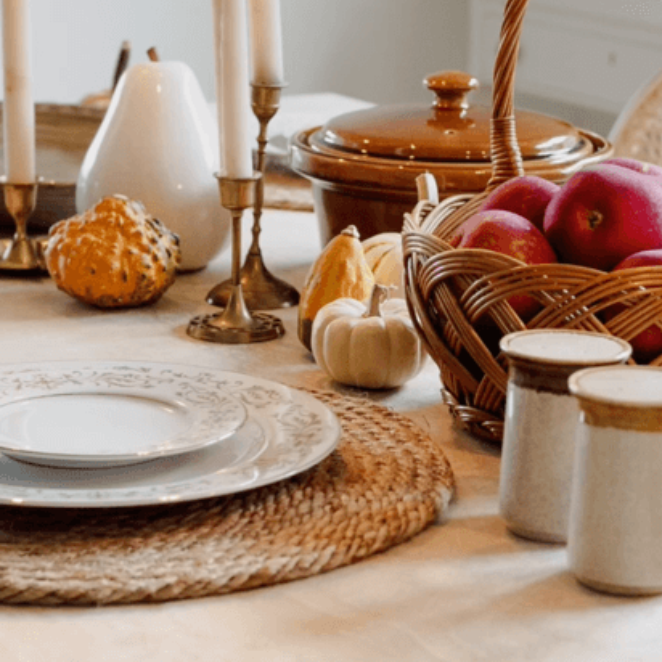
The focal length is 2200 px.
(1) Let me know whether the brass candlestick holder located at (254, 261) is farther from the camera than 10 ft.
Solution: no
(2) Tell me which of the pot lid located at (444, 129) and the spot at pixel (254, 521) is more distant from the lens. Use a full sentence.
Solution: From the camera's viewpoint, the farther of the pot lid located at (444, 129) and the spot at pixel (254, 521) is the pot lid located at (444, 129).
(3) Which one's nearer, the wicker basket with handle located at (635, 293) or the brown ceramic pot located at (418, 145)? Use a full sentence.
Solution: Of the wicker basket with handle located at (635, 293) and the brown ceramic pot located at (418, 145), the camera is closer to the wicker basket with handle.
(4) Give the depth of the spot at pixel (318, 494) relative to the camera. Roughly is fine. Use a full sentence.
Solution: From the look of it, the spot at pixel (318, 494) is 4 ft from the camera.
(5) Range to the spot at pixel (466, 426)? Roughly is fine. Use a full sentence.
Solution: The camera sees the spot at pixel (466, 426) at a depth of 4 ft.
